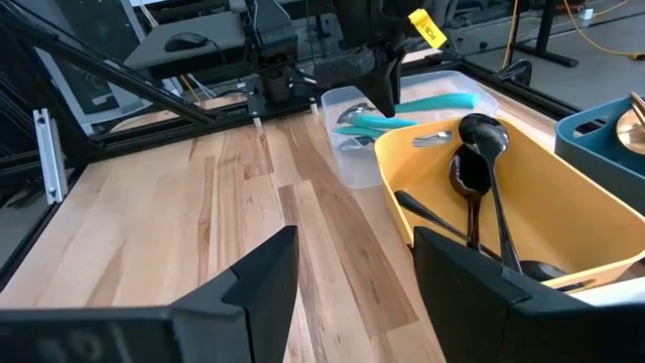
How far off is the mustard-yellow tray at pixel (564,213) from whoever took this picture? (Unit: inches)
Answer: Seen from the camera, the mustard-yellow tray at pixel (564,213) lies at a depth of 10.5 in.
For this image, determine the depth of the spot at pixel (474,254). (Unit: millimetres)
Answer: In camera coordinates, the spot at pixel (474,254) has a depth of 82 mm.
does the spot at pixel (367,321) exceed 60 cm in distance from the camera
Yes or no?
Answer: no
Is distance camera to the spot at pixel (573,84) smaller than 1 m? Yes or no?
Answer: no
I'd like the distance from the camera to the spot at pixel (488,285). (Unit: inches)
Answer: The distance between the lens and the spot at pixel (488,285) is 2.6 in.
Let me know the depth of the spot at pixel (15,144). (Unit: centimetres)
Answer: Looking through the camera, the spot at pixel (15,144) is about 212.1 cm away.
